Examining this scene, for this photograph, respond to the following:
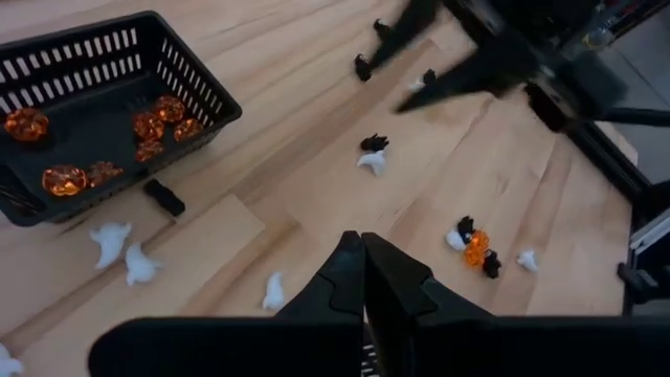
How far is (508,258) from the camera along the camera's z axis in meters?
0.413

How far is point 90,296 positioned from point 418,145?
1.164 ft

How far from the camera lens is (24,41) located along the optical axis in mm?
215

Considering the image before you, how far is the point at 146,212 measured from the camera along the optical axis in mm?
256

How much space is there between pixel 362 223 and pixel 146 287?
0.633 feet

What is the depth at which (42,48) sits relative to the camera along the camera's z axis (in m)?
0.223

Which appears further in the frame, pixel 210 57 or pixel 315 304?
pixel 210 57

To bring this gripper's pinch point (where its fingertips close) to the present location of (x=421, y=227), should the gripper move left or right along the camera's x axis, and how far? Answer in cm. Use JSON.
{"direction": "right", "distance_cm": 8.1}

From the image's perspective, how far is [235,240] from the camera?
0.909 feet

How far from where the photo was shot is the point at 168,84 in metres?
0.297

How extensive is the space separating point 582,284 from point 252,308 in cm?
44.5

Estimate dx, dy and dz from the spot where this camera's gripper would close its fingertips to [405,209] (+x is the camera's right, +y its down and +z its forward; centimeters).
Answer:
(6.4, 0.1, 26.0)

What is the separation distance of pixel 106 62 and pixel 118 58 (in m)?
0.010

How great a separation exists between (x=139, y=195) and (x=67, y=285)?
0.075m

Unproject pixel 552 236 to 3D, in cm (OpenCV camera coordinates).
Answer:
(30.0, 6.2, 47.0)

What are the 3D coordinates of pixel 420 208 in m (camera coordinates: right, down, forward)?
(0.093, 0.019, 0.381)

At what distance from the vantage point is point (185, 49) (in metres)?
0.266

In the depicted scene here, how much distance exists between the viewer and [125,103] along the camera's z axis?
0.280 m

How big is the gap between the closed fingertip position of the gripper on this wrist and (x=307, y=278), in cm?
19.4

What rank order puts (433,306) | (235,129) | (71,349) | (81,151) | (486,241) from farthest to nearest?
(486,241)
(235,129)
(81,151)
(71,349)
(433,306)

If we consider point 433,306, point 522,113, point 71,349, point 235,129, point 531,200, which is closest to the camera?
point 433,306

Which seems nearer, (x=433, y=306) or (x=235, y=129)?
(x=433, y=306)

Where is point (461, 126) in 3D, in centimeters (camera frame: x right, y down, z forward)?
(17.4, -9.2, 47.7)

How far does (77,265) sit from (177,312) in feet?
0.235

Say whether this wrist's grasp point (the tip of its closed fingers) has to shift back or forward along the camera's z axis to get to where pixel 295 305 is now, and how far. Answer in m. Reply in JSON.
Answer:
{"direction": "back", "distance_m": 0.047}

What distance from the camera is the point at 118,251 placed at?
0.769 ft

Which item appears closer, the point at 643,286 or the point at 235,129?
the point at 235,129
